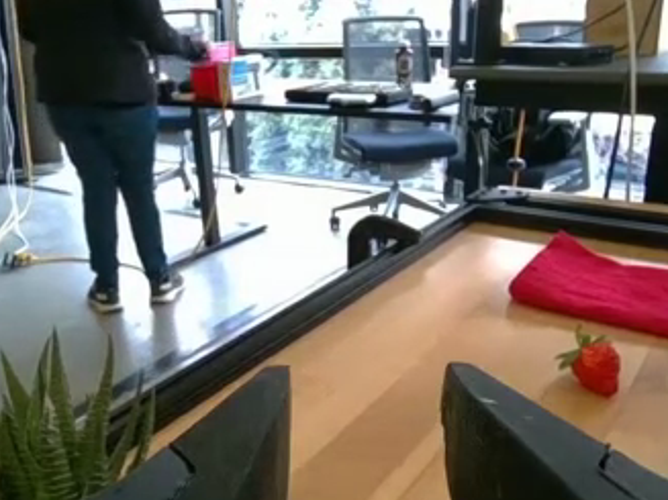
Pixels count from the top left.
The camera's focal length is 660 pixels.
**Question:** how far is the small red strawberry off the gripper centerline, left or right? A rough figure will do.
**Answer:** Approximately 0.18 meters to the right.

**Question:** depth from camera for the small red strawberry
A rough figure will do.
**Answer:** Around 0.46 meters.

